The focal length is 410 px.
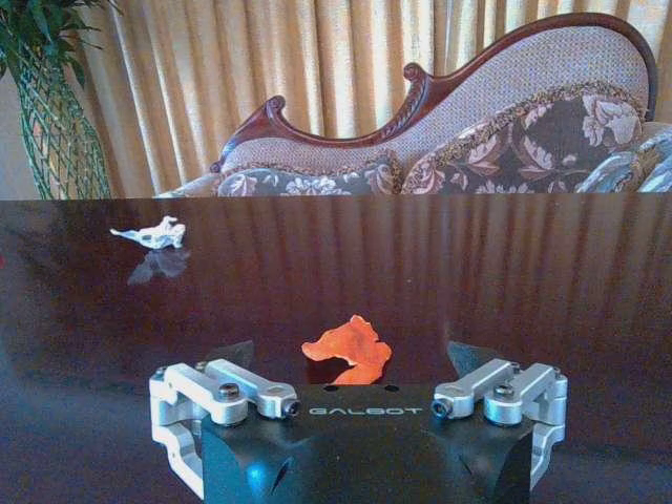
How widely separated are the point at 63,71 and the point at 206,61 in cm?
67.5

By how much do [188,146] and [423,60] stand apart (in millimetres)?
1388

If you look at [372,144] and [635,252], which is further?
[372,144]

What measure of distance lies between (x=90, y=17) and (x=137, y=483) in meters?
2.730

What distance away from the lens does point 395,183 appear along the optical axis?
1.481 meters

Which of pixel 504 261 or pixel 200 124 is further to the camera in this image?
pixel 200 124

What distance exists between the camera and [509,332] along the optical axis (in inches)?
9.75

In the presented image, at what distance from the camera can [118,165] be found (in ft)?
8.321

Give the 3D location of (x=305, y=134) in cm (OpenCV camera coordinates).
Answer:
(-11.2, -50.4, 173.0)

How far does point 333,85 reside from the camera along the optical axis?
6.878ft

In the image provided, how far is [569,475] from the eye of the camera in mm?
163

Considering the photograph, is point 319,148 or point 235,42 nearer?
point 319,148

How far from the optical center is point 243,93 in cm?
221.7

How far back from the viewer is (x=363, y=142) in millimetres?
1660

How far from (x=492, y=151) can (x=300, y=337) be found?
1.236 metres

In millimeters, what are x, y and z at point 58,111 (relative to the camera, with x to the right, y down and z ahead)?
(-1212, -632, 1801)

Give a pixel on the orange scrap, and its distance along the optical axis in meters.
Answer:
(345,342), 0.225 meters

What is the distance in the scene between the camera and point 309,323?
10.76 inches
